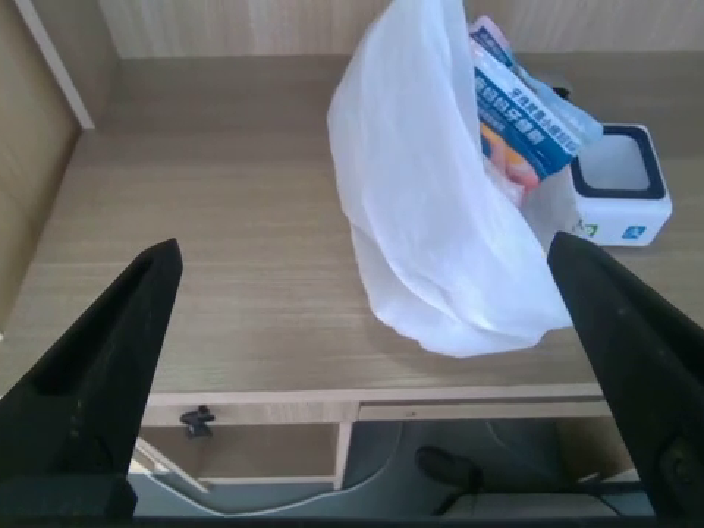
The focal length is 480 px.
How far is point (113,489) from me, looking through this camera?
0.064 m.

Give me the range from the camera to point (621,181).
0.465 m.

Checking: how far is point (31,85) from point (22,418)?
0.516 m.

